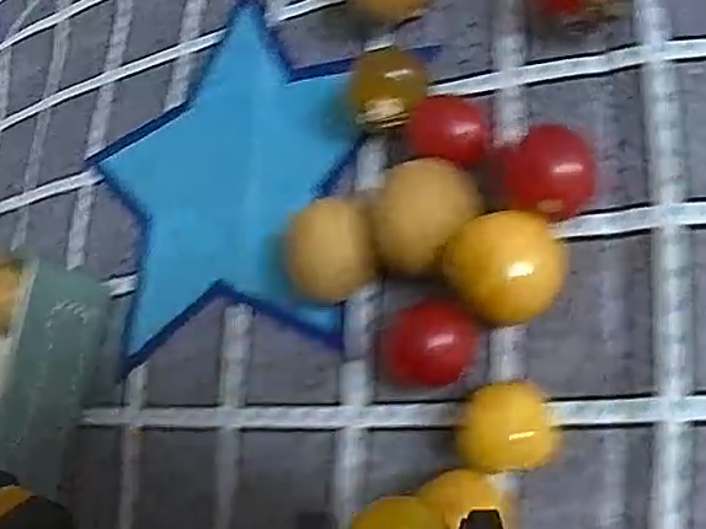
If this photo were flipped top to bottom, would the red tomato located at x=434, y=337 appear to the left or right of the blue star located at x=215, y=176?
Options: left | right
right
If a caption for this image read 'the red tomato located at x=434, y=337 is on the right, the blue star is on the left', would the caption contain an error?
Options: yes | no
no
